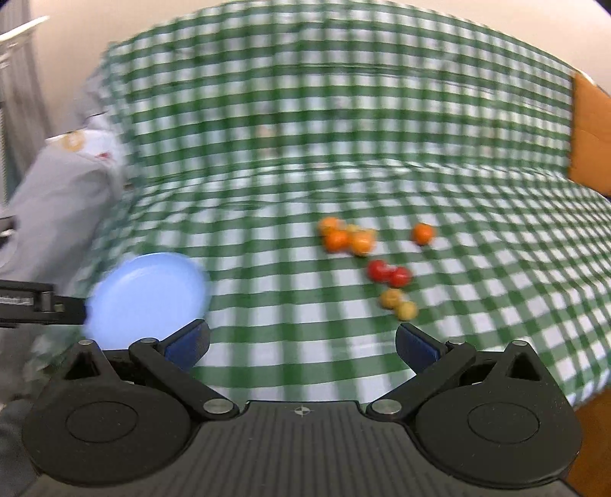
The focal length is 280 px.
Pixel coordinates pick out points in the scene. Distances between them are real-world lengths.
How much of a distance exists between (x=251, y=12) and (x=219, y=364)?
2.263 ft

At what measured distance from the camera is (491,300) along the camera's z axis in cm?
35.4

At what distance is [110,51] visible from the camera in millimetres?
457

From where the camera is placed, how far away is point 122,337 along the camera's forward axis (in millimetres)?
322

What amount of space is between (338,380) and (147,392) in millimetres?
270

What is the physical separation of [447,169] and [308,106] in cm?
36.3

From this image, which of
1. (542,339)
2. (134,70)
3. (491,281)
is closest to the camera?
(542,339)

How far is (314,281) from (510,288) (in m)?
0.32

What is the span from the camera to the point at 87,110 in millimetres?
495

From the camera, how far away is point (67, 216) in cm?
37.7

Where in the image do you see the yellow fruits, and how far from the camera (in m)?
(406, 311), 0.341 m

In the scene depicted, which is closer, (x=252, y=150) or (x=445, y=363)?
(x=445, y=363)

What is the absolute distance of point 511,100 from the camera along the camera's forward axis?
1.834ft

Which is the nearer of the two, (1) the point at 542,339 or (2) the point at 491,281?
(1) the point at 542,339

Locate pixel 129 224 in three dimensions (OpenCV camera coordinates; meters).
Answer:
(-0.353, -0.065, 0.502)

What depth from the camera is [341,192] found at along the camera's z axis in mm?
558

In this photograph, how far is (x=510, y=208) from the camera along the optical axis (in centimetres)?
52.1

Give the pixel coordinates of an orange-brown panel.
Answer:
(590,134)

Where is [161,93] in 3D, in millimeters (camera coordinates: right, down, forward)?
(-331, -379, 529)

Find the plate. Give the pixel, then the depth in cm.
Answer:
(147, 293), 38.2 cm
